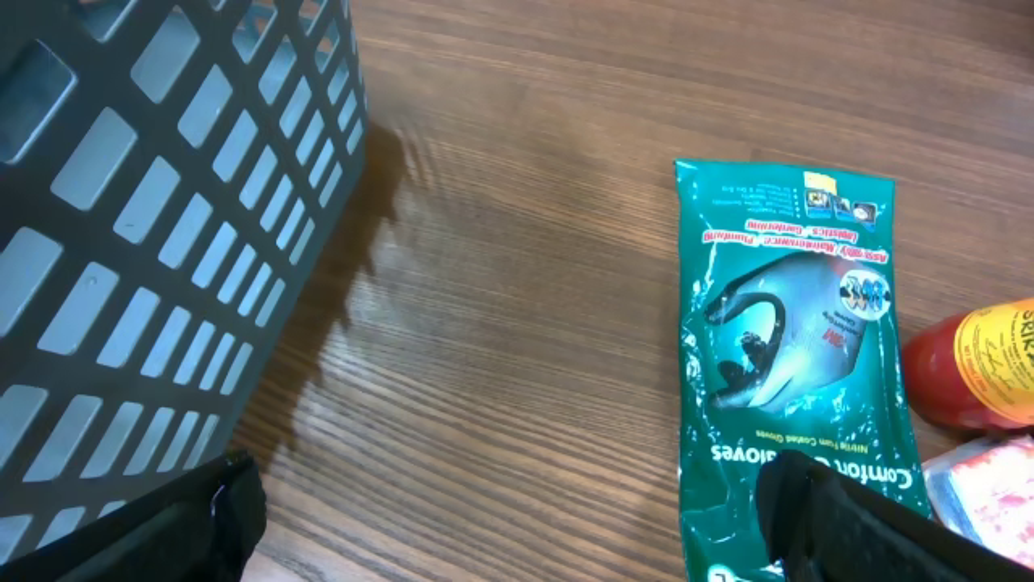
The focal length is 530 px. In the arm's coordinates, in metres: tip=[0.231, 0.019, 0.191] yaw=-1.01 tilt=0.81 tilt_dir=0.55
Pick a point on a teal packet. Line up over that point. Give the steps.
Teal packet: at (787, 332)
Going straight down, the gripper lands at: (512, 483)
Offset right in the image ≈ 0.158 m
Offset up in the image ≈ 0.083 m
Image right, in the arm's axes = (cos(yaw), sin(yaw)) = (cos(-1.01), sin(-1.01)) = (0.532, -0.847)
Image up, in the arm's axes = (-sin(yaw), cos(yaw)) = (0.847, 0.532)
Move = offset right × image right + offset up × image up = 0.158 × (0.532, -0.847) + 0.083 × (0.847, 0.532) = (0.154, -0.090) m
Target = tip + move = (0.231, 0.019) + (0.154, -0.090) = (0.385, -0.071) m
Distance to move = √(0.154² + (-0.090)²) = 0.178 m
Lined up before the move (within 0.02 m)? 0.178 ≥ 0.02, so no
